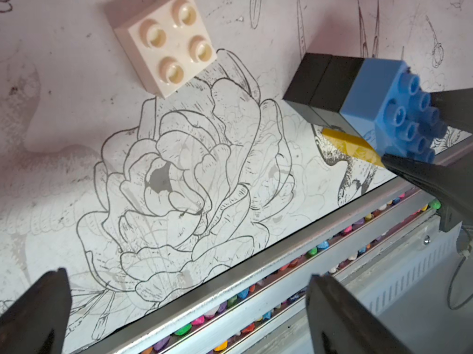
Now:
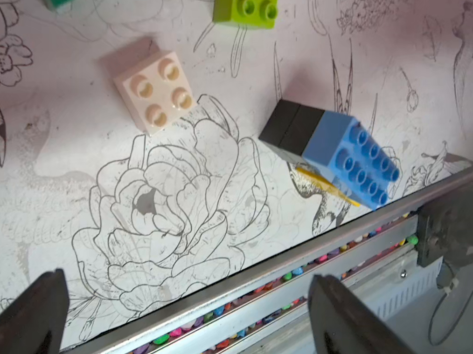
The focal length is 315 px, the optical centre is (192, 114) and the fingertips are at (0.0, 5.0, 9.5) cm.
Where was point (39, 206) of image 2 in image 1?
[34, 189]
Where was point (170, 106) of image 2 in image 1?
[187, 59]
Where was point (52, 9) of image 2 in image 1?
out of view
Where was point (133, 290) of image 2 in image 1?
[150, 279]
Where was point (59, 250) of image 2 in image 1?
[62, 240]
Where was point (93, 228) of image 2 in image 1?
[101, 212]
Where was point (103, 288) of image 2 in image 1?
[116, 279]
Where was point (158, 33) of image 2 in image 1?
out of view
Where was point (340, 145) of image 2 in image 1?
[388, 95]
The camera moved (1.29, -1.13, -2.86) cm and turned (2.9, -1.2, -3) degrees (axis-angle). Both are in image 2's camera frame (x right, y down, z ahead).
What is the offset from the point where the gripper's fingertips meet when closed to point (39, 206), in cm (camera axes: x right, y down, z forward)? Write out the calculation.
Match in image 1: (34, 189)
Lens distortion: small
Corrected for the turn = (34, 189) rotated by (-2.9, 1.2, 3) degrees = (36, 197)
Disparity in y = 197 - 206 = -9 px, too small to triangulate
Depth by eye ~ 16.0 cm
Right of the camera ~ -7.8 cm
Down from the camera ~ 4.4 cm
Offset = (right, down, depth) - fingertips = (-7.8, 4.4, 16.0) - (0.0, 5.0, 9.5) = (-7.8, -0.6, 6.5) cm
Between the fingers? no
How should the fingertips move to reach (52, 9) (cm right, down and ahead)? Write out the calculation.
Match in image 1: out of view, so can't triangulate
Depth by eye ~ 14.5 cm
Right of the camera ~ -6.4 cm
Down from the camera ~ -4.5 cm
Offset = (right, down, depth) - fingertips = (-6.4, -4.5, 14.5) - (0.0, 5.0, 9.5) = (-6.4, -9.5, 5.0) cm
Between the fingers? no
